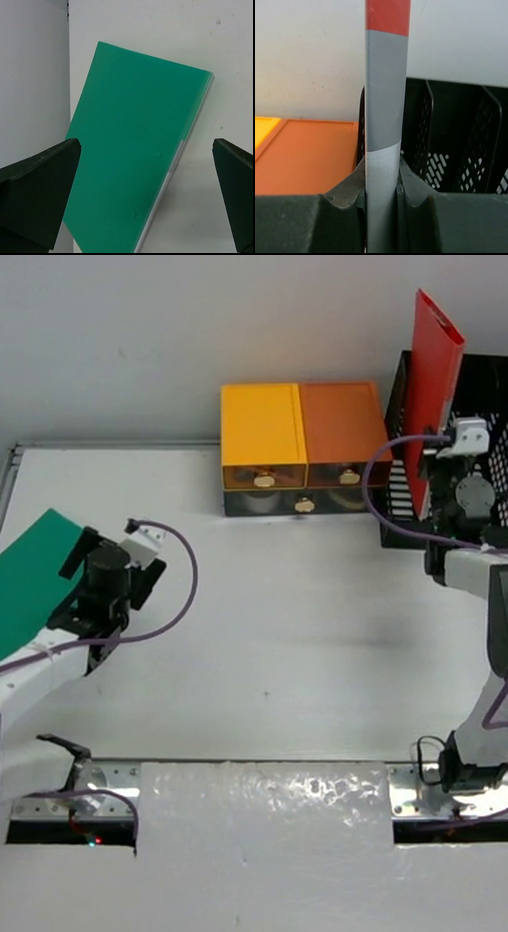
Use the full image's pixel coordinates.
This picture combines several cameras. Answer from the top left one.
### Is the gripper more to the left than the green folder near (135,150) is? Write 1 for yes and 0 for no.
0

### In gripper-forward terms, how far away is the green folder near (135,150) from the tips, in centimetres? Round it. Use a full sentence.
To be level with the green folder near (135,150), the gripper must still advance 7 centimetres.

